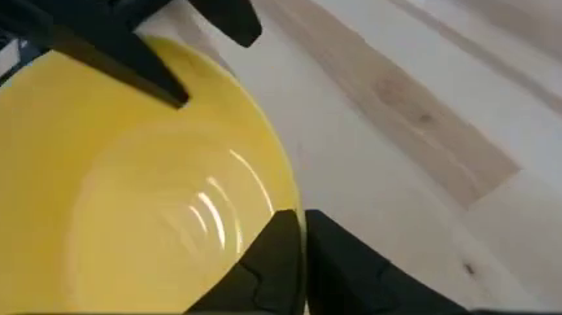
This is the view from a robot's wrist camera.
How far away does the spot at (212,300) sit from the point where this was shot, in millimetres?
61

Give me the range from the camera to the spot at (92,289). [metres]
0.140

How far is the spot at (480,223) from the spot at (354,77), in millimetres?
130

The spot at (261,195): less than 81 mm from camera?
No

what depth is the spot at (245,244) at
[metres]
0.132

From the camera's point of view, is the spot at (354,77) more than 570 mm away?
No

